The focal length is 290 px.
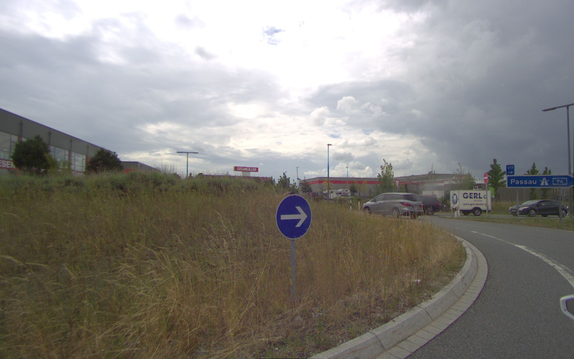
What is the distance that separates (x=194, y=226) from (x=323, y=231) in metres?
2.91

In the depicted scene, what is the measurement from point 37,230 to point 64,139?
194 ft

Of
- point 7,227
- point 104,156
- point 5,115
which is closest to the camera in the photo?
point 7,227

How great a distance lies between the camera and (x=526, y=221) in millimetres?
16178

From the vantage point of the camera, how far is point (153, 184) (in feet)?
26.8

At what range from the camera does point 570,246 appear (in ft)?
27.2

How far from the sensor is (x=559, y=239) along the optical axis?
9.45 meters

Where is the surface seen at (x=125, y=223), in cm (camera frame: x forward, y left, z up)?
(547, 305, -76)

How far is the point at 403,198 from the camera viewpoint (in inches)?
708

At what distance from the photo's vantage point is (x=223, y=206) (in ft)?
24.8

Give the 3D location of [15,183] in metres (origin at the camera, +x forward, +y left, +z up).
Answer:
(7.36, 6.83, -0.05)

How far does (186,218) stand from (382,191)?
3789cm

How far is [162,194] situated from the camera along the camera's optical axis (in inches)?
302

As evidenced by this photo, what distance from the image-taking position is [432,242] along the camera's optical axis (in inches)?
282

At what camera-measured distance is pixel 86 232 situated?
17.2ft

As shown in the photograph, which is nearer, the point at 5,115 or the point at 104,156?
the point at 5,115

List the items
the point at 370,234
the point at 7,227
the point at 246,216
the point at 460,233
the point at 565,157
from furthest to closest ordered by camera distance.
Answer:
the point at 565,157 → the point at 460,233 → the point at 370,234 → the point at 246,216 → the point at 7,227

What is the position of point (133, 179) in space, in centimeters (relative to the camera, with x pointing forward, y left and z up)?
(824, 436, 6)

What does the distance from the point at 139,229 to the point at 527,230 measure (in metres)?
13.5

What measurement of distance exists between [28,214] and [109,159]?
5518cm

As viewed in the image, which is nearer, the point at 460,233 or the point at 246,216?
the point at 246,216

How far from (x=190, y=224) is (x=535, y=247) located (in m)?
8.79
